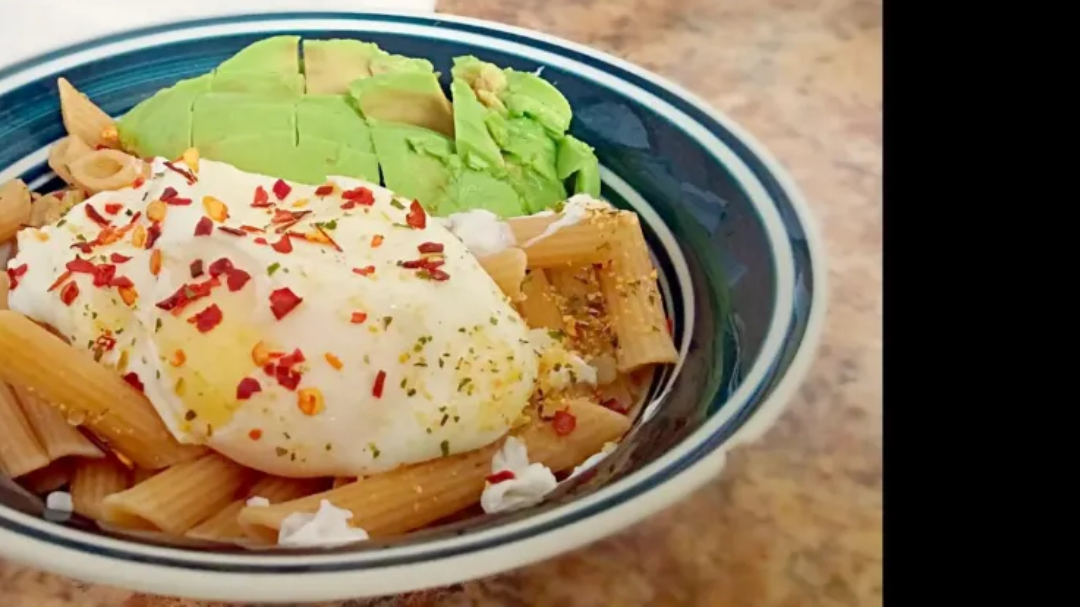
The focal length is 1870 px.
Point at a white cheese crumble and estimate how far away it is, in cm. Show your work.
Position in the image: (320, 528)
Edge pixels: (279, 531), (362, 528)
Size in the image = √((362 - 279)² + (531 - 528)²) = 83 px
True size ≈ 1.2 cm
Depth = focal length · true size / size in the image = 1870 · 1.2 / 83 = 27.0 cm
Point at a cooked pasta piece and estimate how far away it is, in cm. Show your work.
Position in the image: (446, 477)
Edge pixels: (249, 530), (630, 424)
Size in the image = √((630 - 249)² + (530 - 424)²) = 395 px
True size ≈ 5.7 cm
Depth = focal length · true size / size in the image = 1870 · 5.7 / 395 = 27.0 cm
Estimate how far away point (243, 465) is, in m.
0.275
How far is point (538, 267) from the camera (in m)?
0.310
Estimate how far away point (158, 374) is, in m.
0.275
